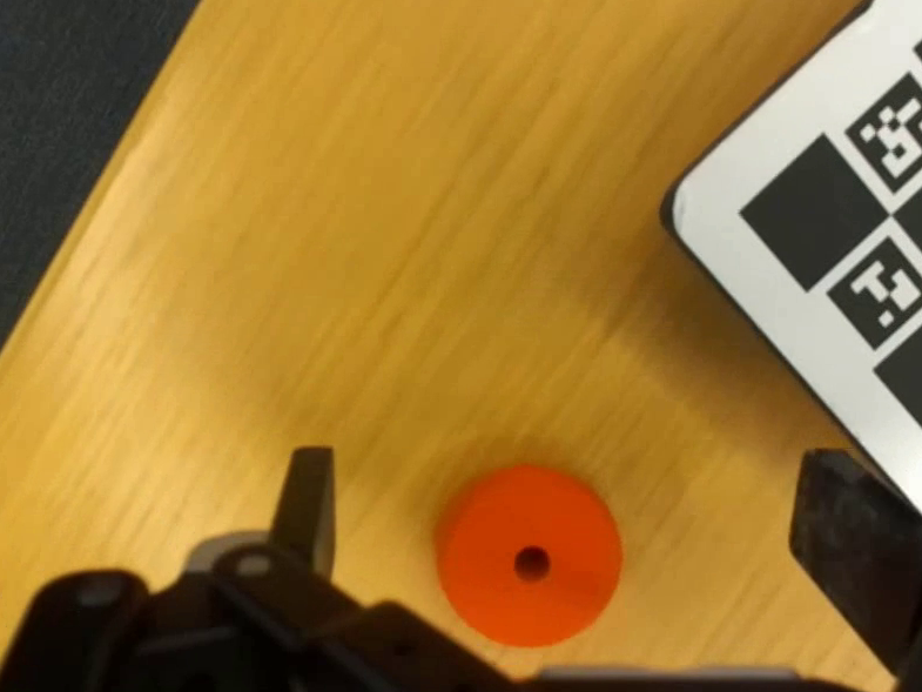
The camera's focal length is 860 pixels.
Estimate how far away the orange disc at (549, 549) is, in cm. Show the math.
Real size ≈ 3.6 cm
Edge pixels: (442, 585), (615, 527)
Apparent size = sqrt((615 - 442)^2 + (585 - 527)^2) = 182 px
Depth = focal length * real size / apparent size = 860 * 3.6 / 182 = 17.0 cm
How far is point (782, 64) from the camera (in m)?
0.170
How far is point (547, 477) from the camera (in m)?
0.171
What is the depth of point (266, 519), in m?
0.182
